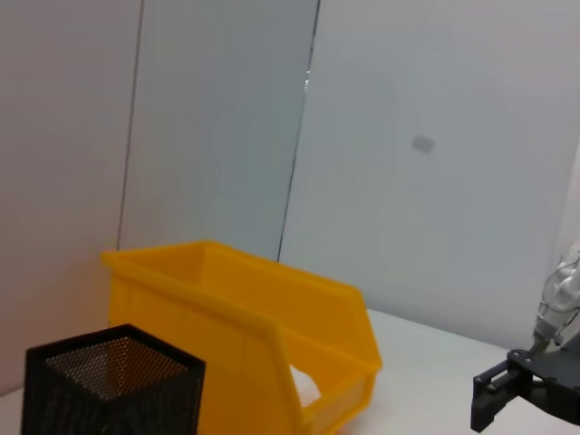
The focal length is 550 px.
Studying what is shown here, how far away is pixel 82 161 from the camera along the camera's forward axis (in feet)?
1.584

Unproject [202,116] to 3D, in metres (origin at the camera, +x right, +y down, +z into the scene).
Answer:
(-0.093, -0.119, 0.634)

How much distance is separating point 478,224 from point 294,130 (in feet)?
1.038

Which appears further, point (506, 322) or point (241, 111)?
point (506, 322)

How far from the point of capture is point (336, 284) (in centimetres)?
51.2

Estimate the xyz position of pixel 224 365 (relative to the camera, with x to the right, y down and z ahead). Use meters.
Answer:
(-0.045, 0.111, 0.422)

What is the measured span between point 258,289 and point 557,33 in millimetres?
554

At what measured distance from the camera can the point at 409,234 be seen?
857mm

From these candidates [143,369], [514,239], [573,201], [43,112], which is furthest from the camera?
[573,201]

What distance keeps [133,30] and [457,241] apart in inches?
21.76

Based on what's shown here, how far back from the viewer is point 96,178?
50.2cm

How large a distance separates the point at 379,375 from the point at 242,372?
0.853 feet

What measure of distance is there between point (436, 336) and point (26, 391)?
0.599m

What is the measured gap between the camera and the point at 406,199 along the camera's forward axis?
0.853 m

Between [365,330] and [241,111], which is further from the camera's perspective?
[241,111]

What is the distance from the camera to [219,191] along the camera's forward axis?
705 mm

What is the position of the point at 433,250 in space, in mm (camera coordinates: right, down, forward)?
(229, 47, 846)

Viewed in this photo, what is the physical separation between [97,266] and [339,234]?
45.6cm

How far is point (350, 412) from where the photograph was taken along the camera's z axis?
1.508 feet

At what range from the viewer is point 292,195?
91.7 cm

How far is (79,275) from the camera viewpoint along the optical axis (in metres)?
0.509

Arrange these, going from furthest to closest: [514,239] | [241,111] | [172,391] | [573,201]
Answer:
[573,201], [514,239], [241,111], [172,391]

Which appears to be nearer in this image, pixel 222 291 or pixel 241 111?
pixel 222 291
